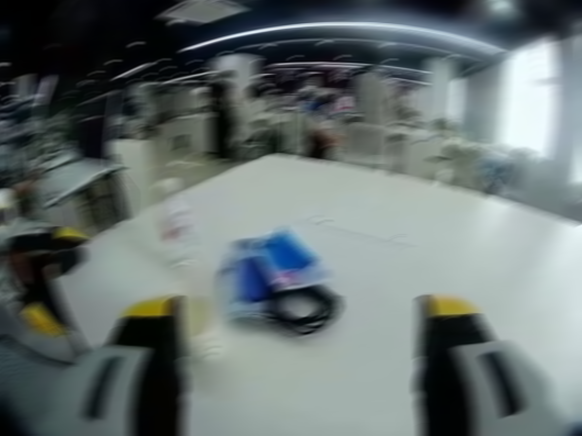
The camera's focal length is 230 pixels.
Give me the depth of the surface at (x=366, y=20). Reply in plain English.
The depth of the surface at (x=366, y=20) is 274.8 cm.
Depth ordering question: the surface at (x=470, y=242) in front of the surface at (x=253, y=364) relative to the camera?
No.
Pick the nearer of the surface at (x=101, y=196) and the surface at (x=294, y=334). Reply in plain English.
For the surface at (x=101, y=196) versus the surface at (x=294, y=334), closer to the camera is the surface at (x=294, y=334).
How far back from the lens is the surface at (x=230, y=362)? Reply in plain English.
The surface at (x=230, y=362) is at a depth of 26.6 cm.
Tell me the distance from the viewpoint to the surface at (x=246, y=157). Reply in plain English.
The camera sees the surface at (x=246, y=157) at a depth of 321.8 cm.
